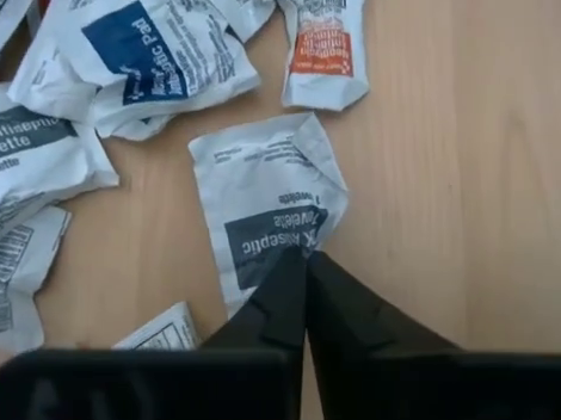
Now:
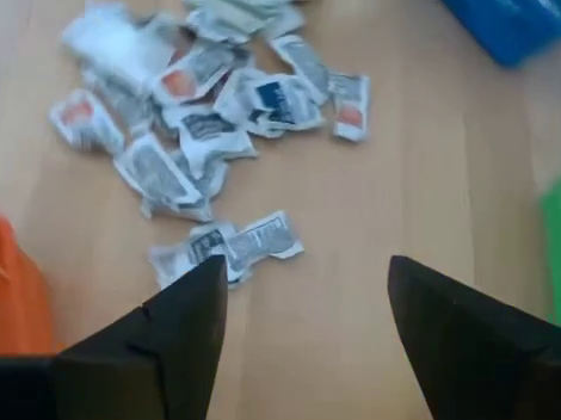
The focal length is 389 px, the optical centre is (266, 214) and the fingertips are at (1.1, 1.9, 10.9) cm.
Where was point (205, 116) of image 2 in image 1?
out of view
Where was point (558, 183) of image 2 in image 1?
out of view
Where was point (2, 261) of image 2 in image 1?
out of view
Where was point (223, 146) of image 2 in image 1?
[33, 181]
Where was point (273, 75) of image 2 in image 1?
out of view
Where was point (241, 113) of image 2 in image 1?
[77, 94]
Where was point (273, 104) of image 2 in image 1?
[132, 59]
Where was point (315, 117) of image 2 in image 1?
[237, 71]
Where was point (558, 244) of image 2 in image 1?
out of view
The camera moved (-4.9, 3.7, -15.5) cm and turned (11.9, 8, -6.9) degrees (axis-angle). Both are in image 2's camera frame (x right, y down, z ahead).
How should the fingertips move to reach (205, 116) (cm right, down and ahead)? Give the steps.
Same point in image 1: out of view, so can't triangulate
Estimated depth ≈ 25.2 cm
Right of the camera = (x − centre x) × depth / focal length = (205 − 266) × 25.2 / 389 = -4.0 cm
Down from the camera = (y − centre y) × depth / focal length = (116 − 214) × 25.2 / 389 = -6.3 cm
Offset = (right, down, depth) − fingertips = (-4.0, -6.3, 25.2) − (1.1, 1.9, 10.9) = (-5.1, -8.2, 14.3) cm
Between the fingers? no
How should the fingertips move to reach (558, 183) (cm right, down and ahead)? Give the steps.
Same point in image 1: out of view, so can't triangulate
Estimated depth ≈ 25.2 cm
Right of the camera ≈ 19.1 cm
Down from the camera ≈ -2.1 cm
Offset = (right, down, depth) − fingertips = (19.1, -2.1, 25.2) − (1.1, 1.9, 10.9) = (18.0, -4.0, 14.3) cm
Between the fingers? no
